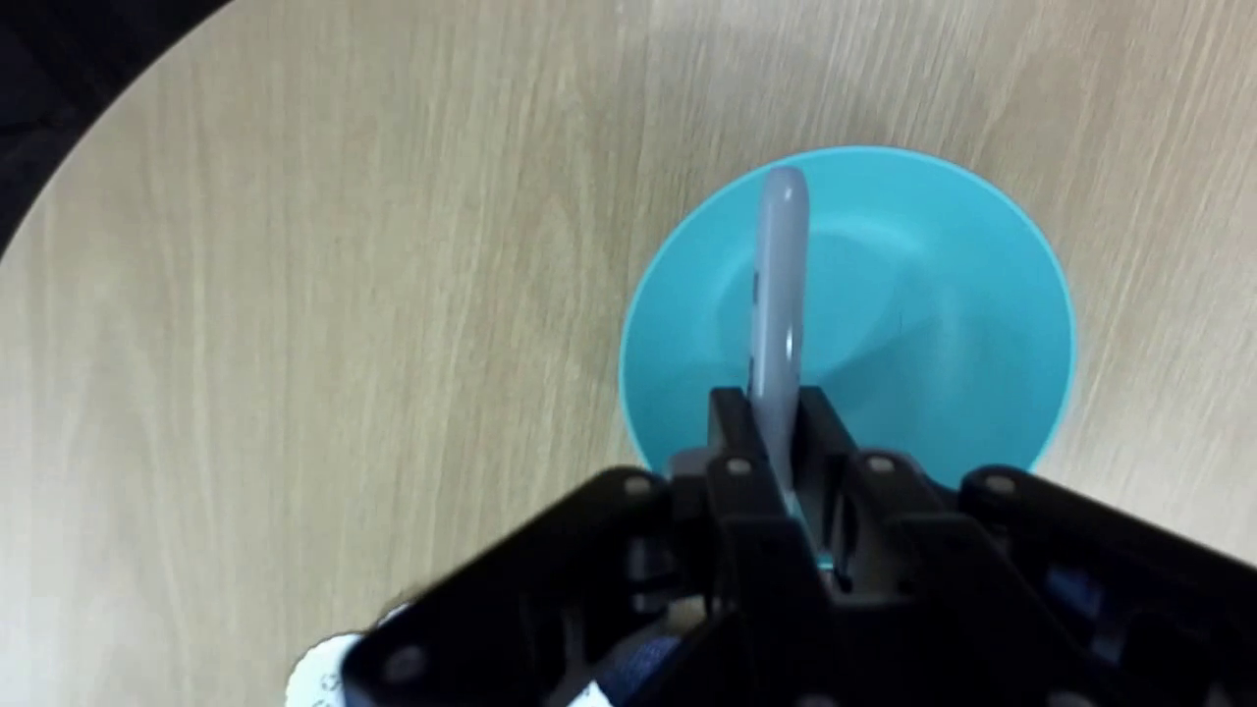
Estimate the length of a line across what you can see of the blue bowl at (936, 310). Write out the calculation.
Actual span ≈ 16.3 cm
Edge pixels: (632, 301), (1074, 325)
Span in pixels = √((1074 - 632)² + (325 - 301)²) = 443 px
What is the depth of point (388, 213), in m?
0.324
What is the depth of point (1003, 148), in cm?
30.3
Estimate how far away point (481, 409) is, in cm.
34.9
